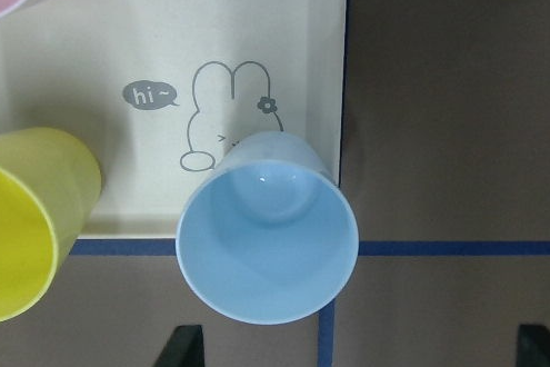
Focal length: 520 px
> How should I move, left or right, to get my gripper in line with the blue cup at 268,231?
left
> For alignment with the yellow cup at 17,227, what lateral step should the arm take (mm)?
170 millimetres left
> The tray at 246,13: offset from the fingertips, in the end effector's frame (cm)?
5 centimetres left, 12 centimetres up, 12 centimetres forward
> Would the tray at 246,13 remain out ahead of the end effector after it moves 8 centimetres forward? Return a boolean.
true
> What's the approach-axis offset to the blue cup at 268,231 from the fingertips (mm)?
128 millimetres
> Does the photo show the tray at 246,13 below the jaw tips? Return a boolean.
false
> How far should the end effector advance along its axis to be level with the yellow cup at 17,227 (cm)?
10 centimetres
